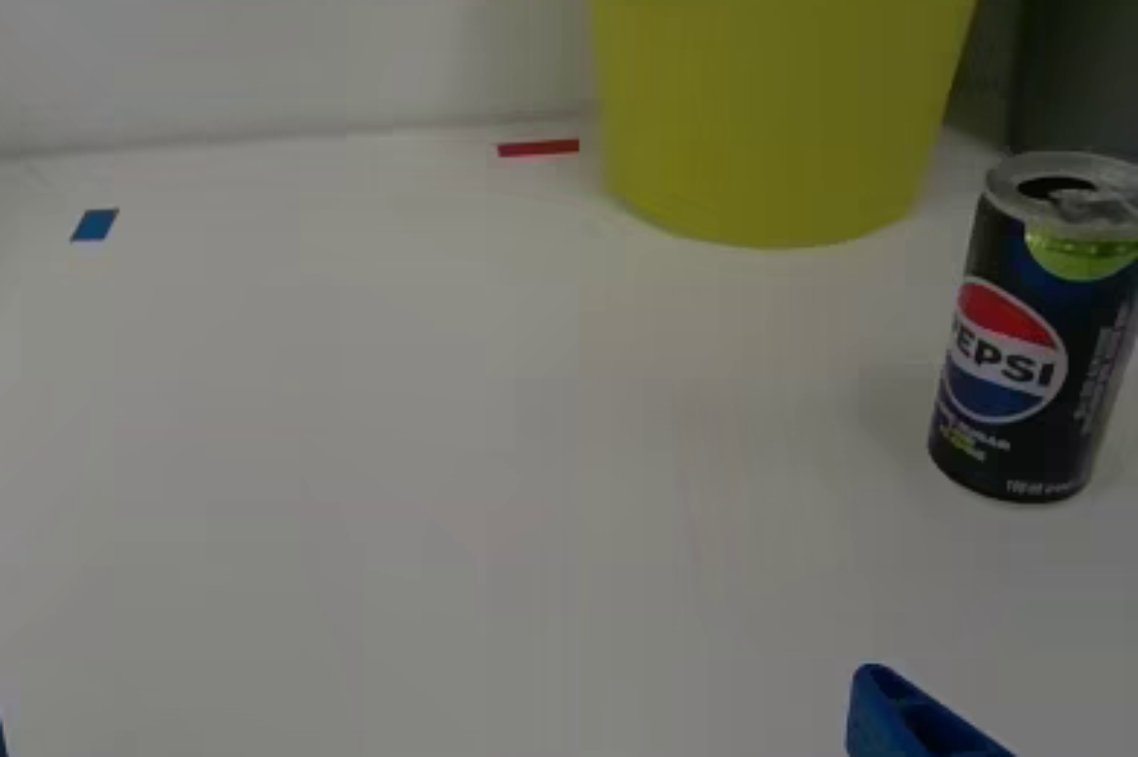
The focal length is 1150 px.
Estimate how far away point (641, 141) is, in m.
0.545
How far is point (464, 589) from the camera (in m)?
0.365
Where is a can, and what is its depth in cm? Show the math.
Location: (1034, 365)
Edge pixels: (1008, 502), (1081, 151)
Apparent span = √((1081 − 1008)² + (502 − 151)²) = 359 px
Actual span ≈ 11.4 cm
Distance from the camera = focal length × actual span / apparent span = 1150 × 11.4 / 359 = 36.5 cm
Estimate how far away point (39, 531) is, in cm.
40.7
